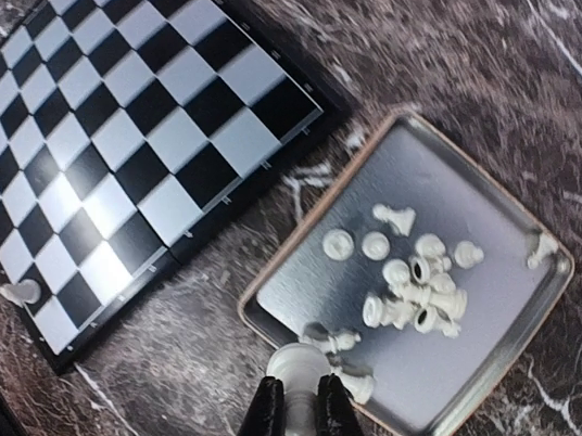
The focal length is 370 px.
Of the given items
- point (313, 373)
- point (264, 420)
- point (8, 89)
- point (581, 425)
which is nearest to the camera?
point (264, 420)

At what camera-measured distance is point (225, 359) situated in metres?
0.232

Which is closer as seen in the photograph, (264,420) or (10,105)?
(264,420)

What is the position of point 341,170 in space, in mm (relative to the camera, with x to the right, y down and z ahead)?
(32, -30, 232)

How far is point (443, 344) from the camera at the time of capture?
0.220 metres

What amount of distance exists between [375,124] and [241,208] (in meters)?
0.101

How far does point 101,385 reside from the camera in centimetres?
23.9

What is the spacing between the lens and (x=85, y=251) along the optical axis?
227 mm

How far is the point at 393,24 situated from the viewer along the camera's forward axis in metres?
0.234

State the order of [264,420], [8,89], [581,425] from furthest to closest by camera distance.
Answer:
[8,89], [581,425], [264,420]

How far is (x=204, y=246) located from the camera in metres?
0.237

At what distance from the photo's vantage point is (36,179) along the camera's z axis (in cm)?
23.3

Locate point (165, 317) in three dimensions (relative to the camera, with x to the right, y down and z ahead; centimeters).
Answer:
(-8.5, 6.8, 23.7)

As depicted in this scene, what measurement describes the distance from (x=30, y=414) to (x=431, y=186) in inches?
14.81

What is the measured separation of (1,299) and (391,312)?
31.2 centimetres

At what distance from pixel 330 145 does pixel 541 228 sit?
15.2 cm

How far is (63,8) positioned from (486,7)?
34.8 centimetres

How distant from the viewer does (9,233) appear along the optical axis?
233 mm

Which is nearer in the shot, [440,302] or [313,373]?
[313,373]

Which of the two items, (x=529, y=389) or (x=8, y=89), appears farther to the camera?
(x=8, y=89)

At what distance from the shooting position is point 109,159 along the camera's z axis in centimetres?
22.8

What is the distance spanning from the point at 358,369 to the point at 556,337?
5.88 inches

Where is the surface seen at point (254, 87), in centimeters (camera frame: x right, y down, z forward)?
(-2.3, -8.2, 22.2)
